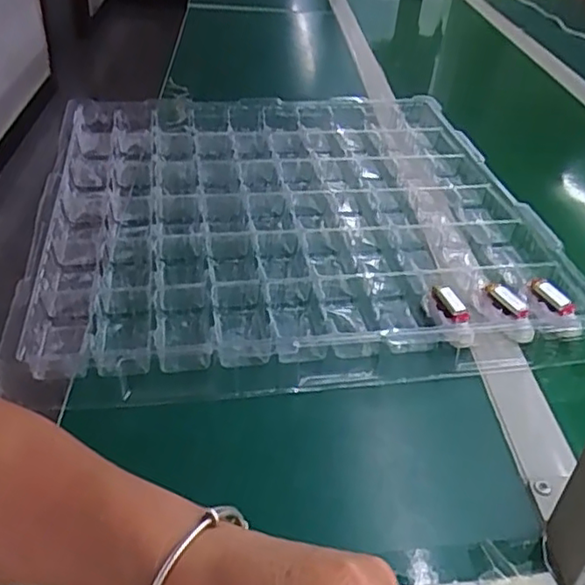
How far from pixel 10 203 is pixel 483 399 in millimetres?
1896

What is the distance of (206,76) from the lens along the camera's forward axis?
128.6 cm

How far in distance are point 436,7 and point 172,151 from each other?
1217mm

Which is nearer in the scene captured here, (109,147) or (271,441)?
(271,441)

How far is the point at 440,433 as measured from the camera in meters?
0.435

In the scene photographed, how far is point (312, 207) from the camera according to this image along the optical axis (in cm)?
65.3

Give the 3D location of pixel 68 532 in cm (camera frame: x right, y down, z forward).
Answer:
(-10.2, 10.9, 29.2)

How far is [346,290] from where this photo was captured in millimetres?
538

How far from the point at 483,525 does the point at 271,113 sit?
0.584 meters

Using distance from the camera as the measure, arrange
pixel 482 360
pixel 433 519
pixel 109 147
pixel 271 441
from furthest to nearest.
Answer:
pixel 109 147 > pixel 482 360 > pixel 271 441 > pixel 433 519

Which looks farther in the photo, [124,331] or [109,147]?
[109,147]

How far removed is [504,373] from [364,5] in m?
1.556

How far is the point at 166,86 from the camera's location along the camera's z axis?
920 mm

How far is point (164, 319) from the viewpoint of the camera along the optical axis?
506mm

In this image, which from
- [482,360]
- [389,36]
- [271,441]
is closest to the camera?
[271,441]

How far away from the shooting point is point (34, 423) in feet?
1.158

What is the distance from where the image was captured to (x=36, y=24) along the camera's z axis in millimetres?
2579

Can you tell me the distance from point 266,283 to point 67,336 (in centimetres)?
16.0

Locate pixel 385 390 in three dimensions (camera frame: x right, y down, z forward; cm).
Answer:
(6.8, 7.1, 45.7)

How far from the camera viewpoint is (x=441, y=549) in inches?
14.36

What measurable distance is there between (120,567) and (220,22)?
3.812 ft

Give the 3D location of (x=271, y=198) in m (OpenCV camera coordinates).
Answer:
(-0.021, -0.096, 0.642)

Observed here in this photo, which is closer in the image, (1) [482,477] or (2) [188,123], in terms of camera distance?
(1) [482,477]
